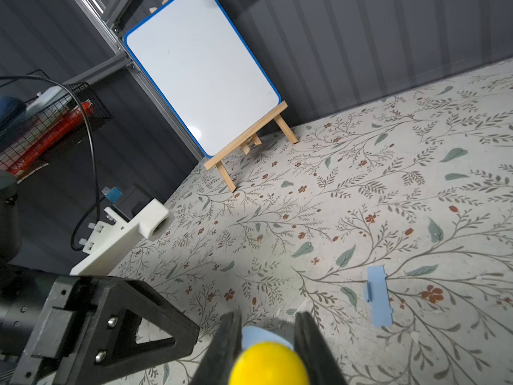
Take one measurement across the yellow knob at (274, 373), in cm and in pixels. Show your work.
Physical size ≈ 1.9 cm
Edges: (230, 373), (306, 373)
Apparent size = 306 − 230 = 76 px
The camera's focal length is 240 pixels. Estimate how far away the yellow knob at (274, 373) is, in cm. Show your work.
Depth = focal length × physical size ÷ apparent size = 240 × 1.9 ÷ 76 = 6.0 cm
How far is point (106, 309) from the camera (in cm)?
17.4
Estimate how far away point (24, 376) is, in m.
0.14
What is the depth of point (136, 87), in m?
0.80
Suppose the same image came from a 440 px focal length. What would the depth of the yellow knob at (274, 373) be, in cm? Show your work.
Depth = focal length × physical size ÷ apparent size = 440 × 1.9 ÷ 76 = 11.0 cm
